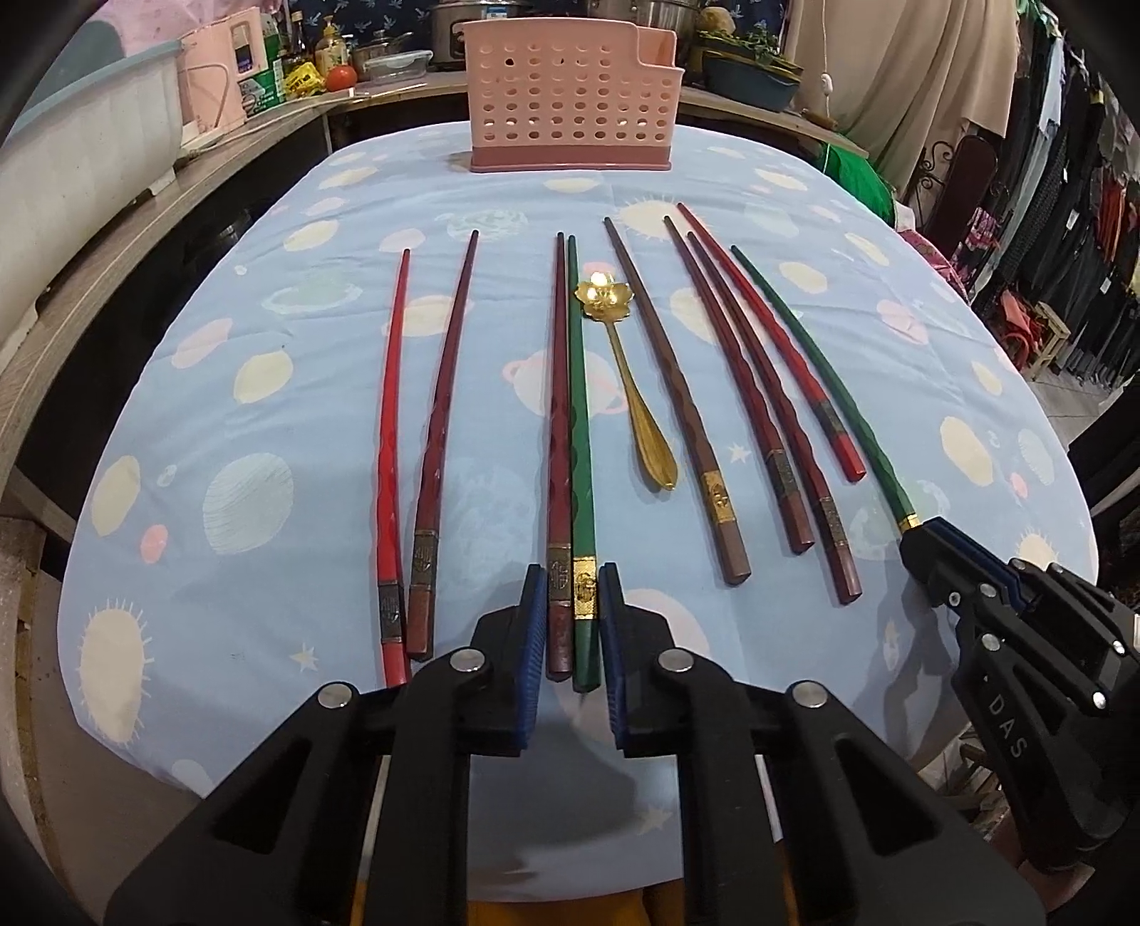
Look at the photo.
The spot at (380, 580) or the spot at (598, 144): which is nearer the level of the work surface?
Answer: spot at (380, 580)
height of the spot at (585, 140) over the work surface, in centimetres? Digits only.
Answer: 2.6
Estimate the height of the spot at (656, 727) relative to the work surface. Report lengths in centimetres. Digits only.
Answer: 5.1
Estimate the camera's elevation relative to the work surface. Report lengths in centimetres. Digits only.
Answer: 12.9
